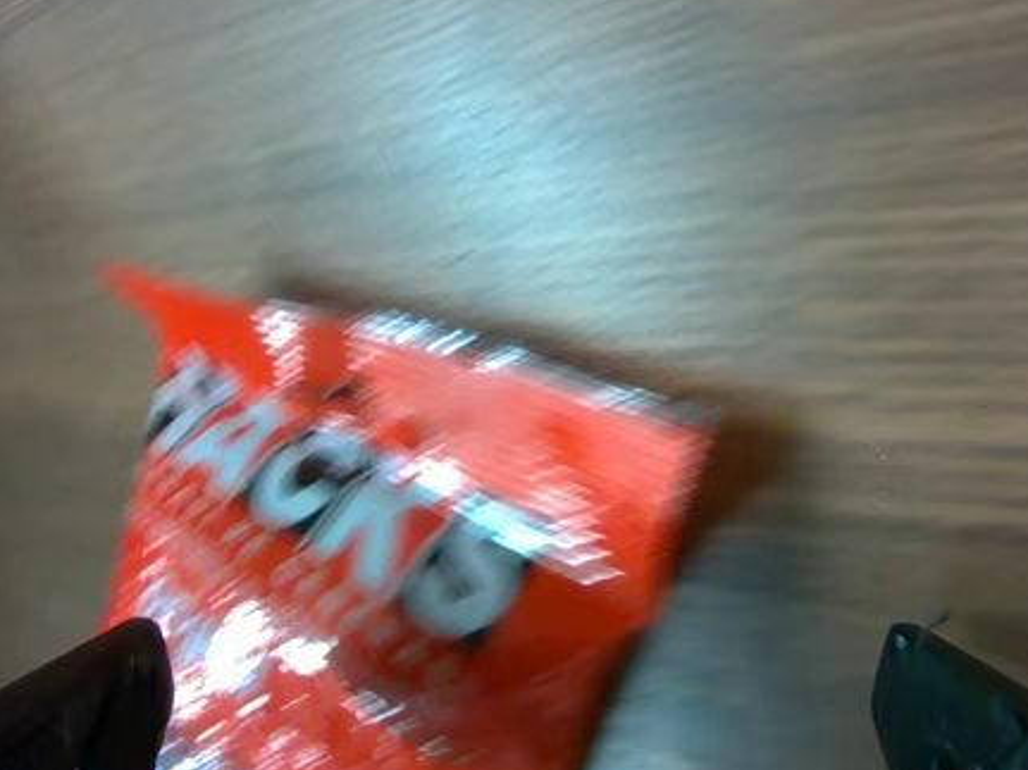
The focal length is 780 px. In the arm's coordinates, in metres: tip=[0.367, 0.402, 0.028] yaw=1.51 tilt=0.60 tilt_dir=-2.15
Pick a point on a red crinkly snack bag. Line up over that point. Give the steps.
Red crinkly snack bag: pixel (411, 494)
Spot straight below the gripper: (569, 618)
Error right in the picture ≈ -0.028 m
Error up in the picture ≈ 0.013 m
Picture right, in the arm's axes = (cos(yaw), sin(yaw)) = (cos(1.51), sin(1.51)) = (0.061, 0.998)
Picture up, in the arm's axes = (-sin(yaw), cos(yaw)) = (-0.998, 0.061)
Move = error right × picture right + error up × picture up = -0.028 × (0.061, 0.998) + 0.013 × (-0.998, 0.061) = (-0.015, -0.027) m
Goal = tip + move = (0.367, 0.402) + (-0.015, -0.027) = (0.352, 0.375) m
Distance to move = √((-0.015)² + (-0.027)²) = 0.031 m
Lined up already (within 0.02 m)? 0.031 ≥ 0.02, so no
